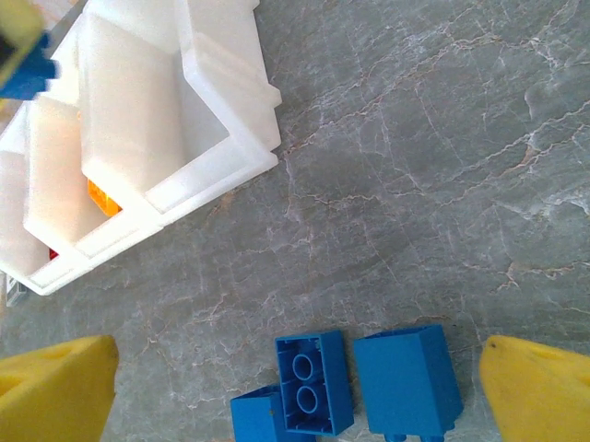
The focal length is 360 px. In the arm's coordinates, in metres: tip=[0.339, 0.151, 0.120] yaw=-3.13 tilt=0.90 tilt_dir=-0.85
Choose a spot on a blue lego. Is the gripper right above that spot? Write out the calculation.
Blue lego: at (408, 381)
Where the gripper would land: (417, 325)
Error right in the picture ≈ -0.002 m
Error up in the picture ≈ -0.022 m
Picture right, in the arm's axes = (cos(yaw), sin(yaw)) = (cos(-3.13), sin(-3.13)) = (-1.000, -0.012)
Picture up, in the arm's axes = (-sin(yaw), cos(yaw)) = (0.012, -1.000)
Move = error right × picture right + error up × picture up = -0.002 × (-1.000, -0.012) + (-0.022) × (0.012, -1.000) = (0.002, 0.022) m
Target = tip + move = (0.339, 0.151) + (0.002, 0.022) = (0.341, 0.173) m
Distance to move = √(0.002² + 0.022²) = 0.022 m
Lined up (within 0.02 m)? 0.022 ≥ 0.02, so no
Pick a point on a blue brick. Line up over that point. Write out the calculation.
Blue brick: at (256, 412)
Where the gripper would land: (417, 325)
Error right in the picture ≈ -0.088 m
Error up in the picture ≈ -0.050 m
Picture right, in the arm's axes = (cos(yaw), sin(yaw)) = (cos(-3.13), sin(-3.13)) = (-1.000, -0.012)
Picture up, in the arm's axes = (-sin(yaw), cos(yaw)) = (0.012, -1.000)
Move = error right × picture right + error up × picture up = -0.088 × (-1.000, -0.012) + (-0.050) × (0.012, -1.000) = (0.087, 0.051) m
Target = tip + move = (0.339, 0.151) + (0.087, 0.051) = (0.426, 0.202) m
Distance to move = √(0.087² + 0.051²) = 0.101 m
Already lined up (within 0.02 m)? 0.101 ≥ 0.02, so no
